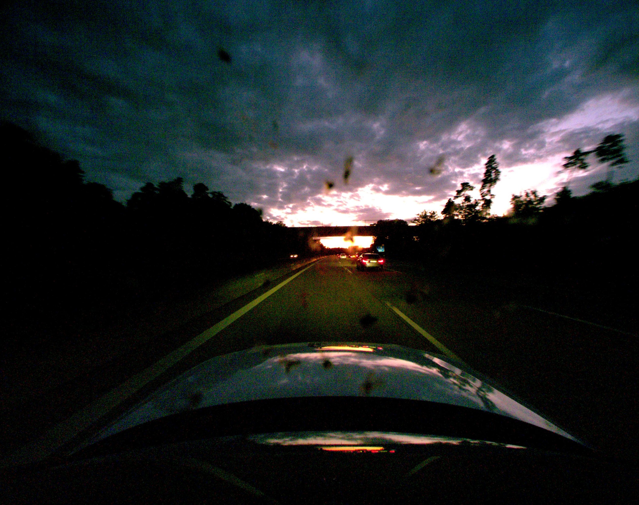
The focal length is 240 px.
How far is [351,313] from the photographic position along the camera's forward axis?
5849 millimetres

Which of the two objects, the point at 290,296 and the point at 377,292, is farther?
the point at 377,292

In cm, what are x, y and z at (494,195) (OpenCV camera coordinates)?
(5582, -1811, 7839)

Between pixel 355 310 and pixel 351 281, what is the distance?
20.2 feet

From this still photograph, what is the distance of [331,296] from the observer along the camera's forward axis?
8.15 m

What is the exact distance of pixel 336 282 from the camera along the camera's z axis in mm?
11687

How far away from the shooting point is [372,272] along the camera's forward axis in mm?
17281

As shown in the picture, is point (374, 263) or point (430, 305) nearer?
point (430, 305)

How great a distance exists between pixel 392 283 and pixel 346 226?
109ft

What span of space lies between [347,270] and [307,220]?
84.8ft

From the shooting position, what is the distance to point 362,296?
26.6ft

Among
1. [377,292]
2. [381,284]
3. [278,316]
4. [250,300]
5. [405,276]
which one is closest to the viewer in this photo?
[278,316]

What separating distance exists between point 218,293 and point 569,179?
311 feet

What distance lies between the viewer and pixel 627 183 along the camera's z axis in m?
38.3

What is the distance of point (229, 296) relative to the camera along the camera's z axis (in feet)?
25.2

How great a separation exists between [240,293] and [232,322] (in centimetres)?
347

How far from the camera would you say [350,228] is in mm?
44781

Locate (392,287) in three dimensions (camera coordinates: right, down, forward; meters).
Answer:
(2.87, 1.51, 10.05)

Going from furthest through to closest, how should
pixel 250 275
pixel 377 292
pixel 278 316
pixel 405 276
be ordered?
pixel 405 276 > pixel 250 275 > pixel 377 292 > pixel 278 316

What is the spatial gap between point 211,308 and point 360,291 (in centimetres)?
507

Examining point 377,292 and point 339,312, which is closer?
point 339,312

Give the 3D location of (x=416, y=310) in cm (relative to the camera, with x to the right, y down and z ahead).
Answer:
(233, 149, 605)

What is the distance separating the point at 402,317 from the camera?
214 inches
